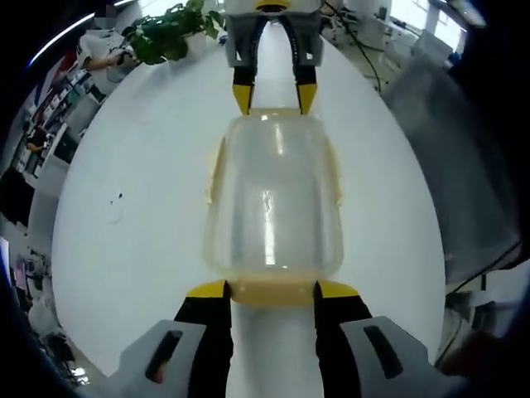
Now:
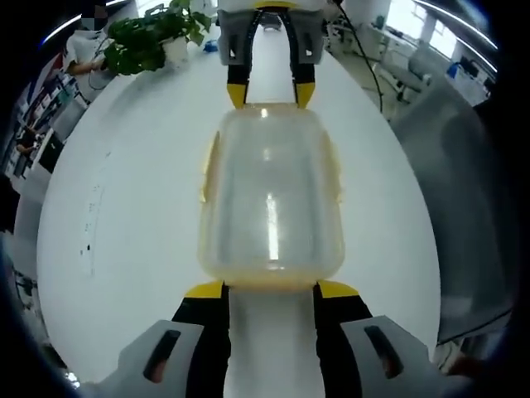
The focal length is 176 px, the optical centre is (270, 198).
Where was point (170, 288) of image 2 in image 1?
[201, 208]
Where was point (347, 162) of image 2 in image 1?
[341, 117]
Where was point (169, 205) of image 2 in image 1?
[203, 149]
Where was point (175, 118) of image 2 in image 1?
[203, 94]
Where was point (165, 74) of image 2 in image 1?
[184, 64]
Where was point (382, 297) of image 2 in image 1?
[380, 214]
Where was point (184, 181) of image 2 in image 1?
[216, 132]
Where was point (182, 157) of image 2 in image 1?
[213, 118]
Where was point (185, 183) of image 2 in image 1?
[216, 134]
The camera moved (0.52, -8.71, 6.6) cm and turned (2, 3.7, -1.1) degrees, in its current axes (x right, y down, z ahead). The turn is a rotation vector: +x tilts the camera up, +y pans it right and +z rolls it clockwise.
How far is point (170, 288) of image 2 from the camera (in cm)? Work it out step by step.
Match in image 1: (201, 208)
Lens distortion: too large to triangulate
Estimated depth ≈ 16.7 cm
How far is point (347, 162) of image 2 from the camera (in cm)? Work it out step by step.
Match in image 1: (341, 117)
Lens distortion: too large to triangulate
Estimated depth ≈ 23.4 cm
